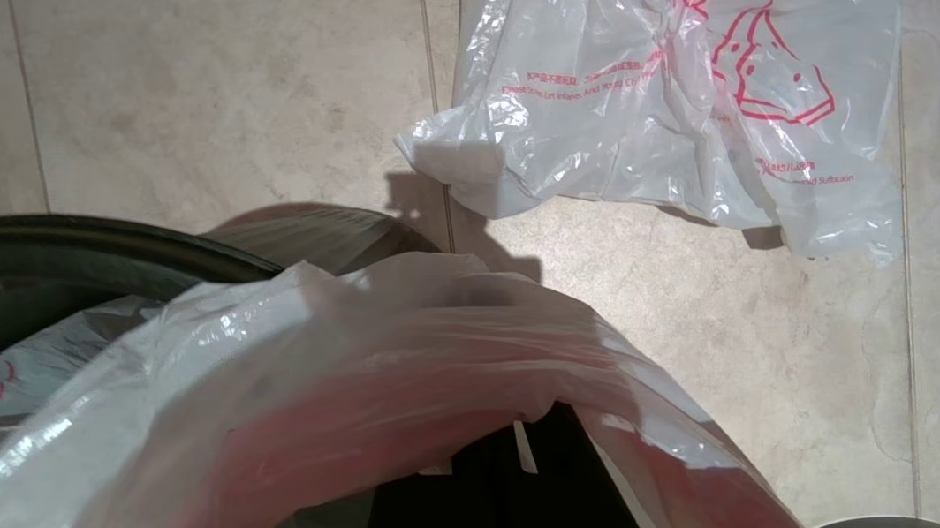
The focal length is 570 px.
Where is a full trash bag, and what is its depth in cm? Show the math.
Location: (665, 106)
Edges: (407, 131), (884, 131)
Apparent span = 884 - 407 = 477 px
Actual span: about 25.7 cm
Distance from the camera = focal length * actual span / apparent span = 570 * 25.7 / 477 = 30.7 cm
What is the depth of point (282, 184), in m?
0.414
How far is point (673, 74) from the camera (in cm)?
29.3
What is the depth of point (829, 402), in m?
0.388
